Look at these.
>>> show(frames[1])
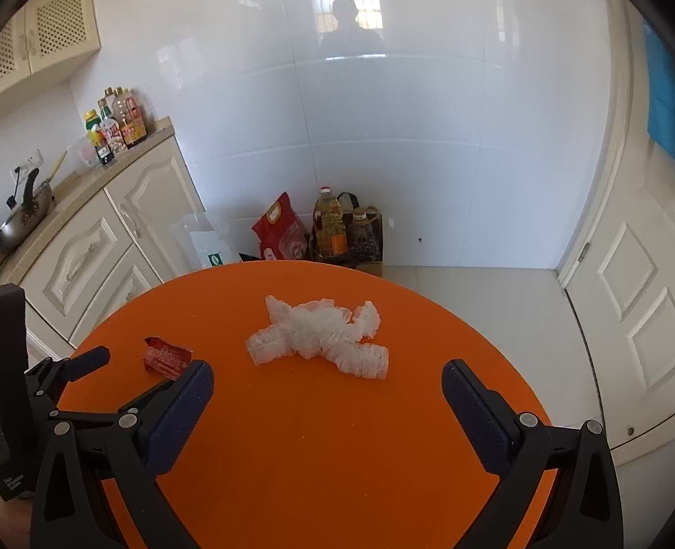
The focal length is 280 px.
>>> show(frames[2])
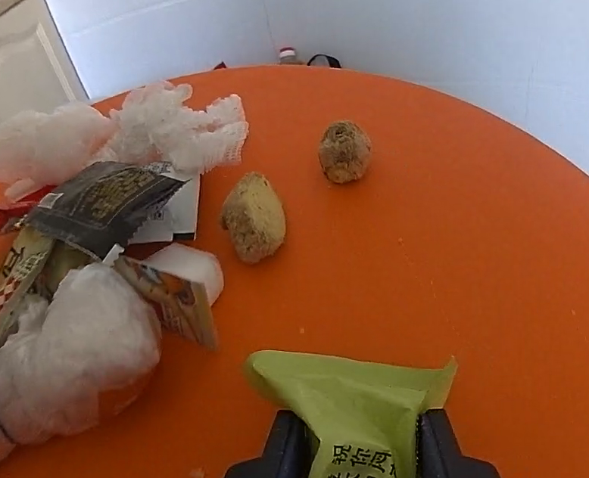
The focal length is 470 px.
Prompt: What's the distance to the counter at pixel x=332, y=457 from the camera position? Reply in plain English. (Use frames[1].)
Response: The distance between the camera and the counter at pixel x=332, y=457 comes out to 15.6 cm.

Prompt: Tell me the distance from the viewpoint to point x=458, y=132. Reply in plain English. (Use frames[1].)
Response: Point x=458, y=132 appears at a camera distance of 80.4 cm.

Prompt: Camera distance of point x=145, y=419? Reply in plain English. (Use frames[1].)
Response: From the lens, point x=145, y=419 is about 5.9 cm away.

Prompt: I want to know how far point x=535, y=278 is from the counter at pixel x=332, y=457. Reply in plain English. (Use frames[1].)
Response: Measured in 3D, the distance from point x=535, y=278 to the counter at pixel x=332, y=457 is 140.6 cm.

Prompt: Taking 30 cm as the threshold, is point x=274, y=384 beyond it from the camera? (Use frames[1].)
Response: No

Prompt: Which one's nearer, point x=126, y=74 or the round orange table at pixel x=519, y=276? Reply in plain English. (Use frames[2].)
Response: Between point x=126, y=74 and the round orange table at pixel x=519, y=276, the lens is nearest to the round orange table at pixel x=519, y=276.

